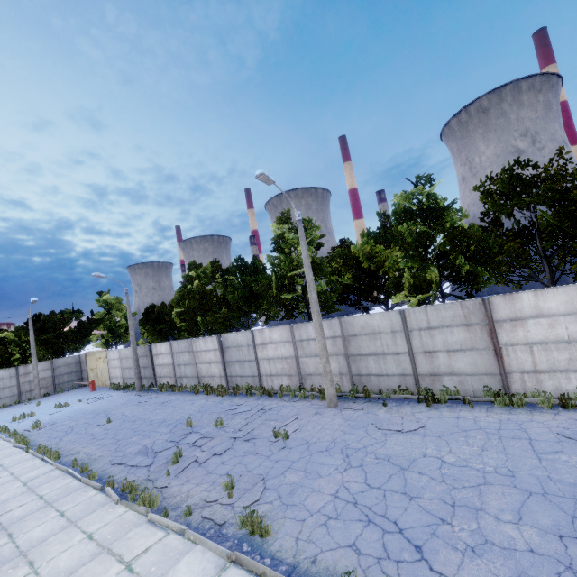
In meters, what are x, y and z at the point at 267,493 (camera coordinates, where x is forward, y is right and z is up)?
(7.39, -0.54, -5.25)

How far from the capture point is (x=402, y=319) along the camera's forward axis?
12359 millimetres

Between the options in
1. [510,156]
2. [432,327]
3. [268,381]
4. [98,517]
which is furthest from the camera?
[510,156]

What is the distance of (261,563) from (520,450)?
678cm

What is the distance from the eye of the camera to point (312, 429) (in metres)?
10.8

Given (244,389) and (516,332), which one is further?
(244,389)

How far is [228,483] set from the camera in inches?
308

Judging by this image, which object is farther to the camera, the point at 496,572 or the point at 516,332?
the point at 516,332

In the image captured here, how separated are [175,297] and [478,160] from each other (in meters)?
75.0

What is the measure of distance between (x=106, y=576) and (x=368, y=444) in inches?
274

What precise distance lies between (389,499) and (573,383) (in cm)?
789

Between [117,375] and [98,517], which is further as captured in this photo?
[117,375]

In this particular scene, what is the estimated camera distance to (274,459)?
9062mm

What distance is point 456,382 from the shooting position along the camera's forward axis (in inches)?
449

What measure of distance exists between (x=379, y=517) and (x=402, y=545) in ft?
2.62

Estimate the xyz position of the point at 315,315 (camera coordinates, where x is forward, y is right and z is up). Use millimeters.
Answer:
(12914, 1231, -1191)

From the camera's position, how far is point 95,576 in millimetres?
5711

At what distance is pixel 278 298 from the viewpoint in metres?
20.4

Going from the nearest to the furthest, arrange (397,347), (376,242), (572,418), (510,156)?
(572,418) → (397,347) → (376,242) → (510,156)

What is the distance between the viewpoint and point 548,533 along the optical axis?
493 centimetres

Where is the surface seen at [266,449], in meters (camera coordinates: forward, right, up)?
(9.83, -0.75, -5.48)

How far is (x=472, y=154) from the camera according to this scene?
224 feet

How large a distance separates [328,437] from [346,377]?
4.63 meters
